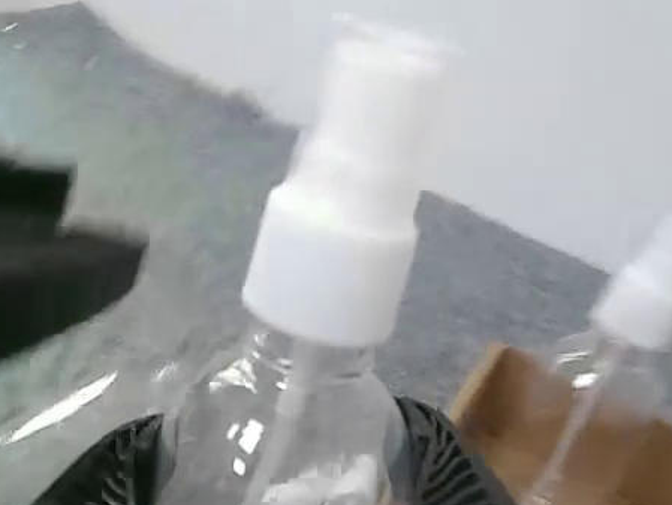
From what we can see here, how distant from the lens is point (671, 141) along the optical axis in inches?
20.21

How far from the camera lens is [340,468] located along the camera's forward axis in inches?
4.21

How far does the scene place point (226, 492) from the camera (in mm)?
107

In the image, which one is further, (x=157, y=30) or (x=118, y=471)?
(x=157, y=30)

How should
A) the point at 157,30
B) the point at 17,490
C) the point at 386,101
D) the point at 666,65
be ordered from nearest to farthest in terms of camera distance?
the point at 386,101 → the point at 17,490 → the point at 666,65 → the point at 157,30

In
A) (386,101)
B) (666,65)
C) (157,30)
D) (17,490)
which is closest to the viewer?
(386,101)

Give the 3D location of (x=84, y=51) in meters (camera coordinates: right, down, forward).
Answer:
(-0.247, -0.196, 0.665)

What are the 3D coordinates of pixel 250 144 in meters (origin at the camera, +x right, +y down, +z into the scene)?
(-0.077, -0.097, 0.609)

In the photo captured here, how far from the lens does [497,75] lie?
0.562 metres

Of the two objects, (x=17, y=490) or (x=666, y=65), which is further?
(x=666, y=65)

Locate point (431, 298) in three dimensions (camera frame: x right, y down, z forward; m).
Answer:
(0.069, 0.034, 0.490)

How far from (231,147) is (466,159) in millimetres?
208

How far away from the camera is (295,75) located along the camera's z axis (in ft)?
2.133

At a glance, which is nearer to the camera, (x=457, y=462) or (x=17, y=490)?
(x=457, y=462)

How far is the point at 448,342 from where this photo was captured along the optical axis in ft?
1.505

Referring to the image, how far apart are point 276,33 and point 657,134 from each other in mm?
342

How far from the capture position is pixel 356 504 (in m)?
0.108

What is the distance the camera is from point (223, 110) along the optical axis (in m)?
0.645

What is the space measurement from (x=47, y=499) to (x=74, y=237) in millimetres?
75

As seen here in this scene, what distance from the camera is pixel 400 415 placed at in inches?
4.69

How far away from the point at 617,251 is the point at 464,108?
17.3 cm

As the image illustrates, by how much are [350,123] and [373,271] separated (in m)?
0.020
